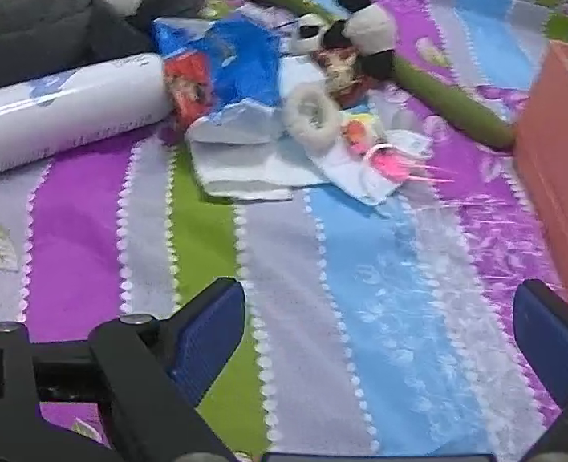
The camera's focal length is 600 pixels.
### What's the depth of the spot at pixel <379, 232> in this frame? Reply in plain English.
From where the picture was taken, the spot at pixel <379, 232> is about 44.6 cm away.

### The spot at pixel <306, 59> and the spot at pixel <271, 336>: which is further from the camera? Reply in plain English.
Of the spot at pixel <306, 59> and the spot at pixel <271, 336>, the camera is farther from the spot at pixel <306, 59>.

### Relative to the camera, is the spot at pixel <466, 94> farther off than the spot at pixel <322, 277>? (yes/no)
yes

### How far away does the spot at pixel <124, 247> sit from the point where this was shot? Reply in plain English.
The depth at the spot at pixel <124, 247> is 39.1 cm.

